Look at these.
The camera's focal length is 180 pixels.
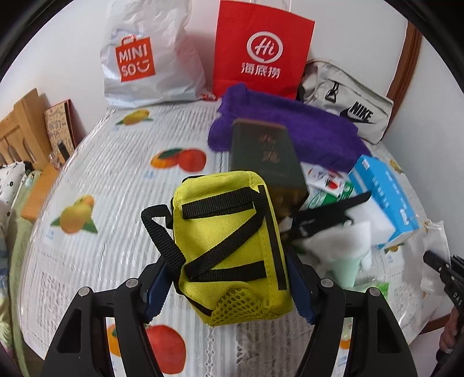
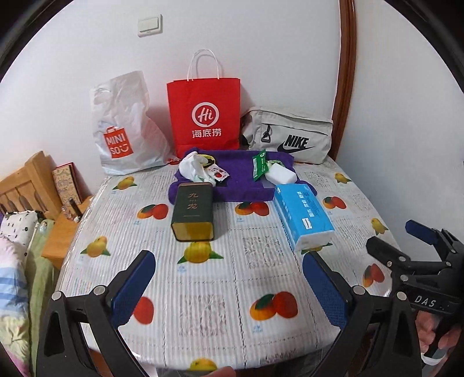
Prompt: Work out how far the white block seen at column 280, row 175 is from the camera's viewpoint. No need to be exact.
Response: 463 mm.

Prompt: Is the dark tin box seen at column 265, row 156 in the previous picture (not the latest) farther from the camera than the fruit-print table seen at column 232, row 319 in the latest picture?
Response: No.

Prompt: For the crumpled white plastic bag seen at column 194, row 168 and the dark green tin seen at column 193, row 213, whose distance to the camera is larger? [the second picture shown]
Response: The crumpled white plastic bag.

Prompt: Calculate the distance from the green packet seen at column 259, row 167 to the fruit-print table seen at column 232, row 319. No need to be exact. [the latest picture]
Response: 420 mm.

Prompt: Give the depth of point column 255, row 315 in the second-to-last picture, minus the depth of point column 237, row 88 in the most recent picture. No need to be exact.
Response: -388 mm.

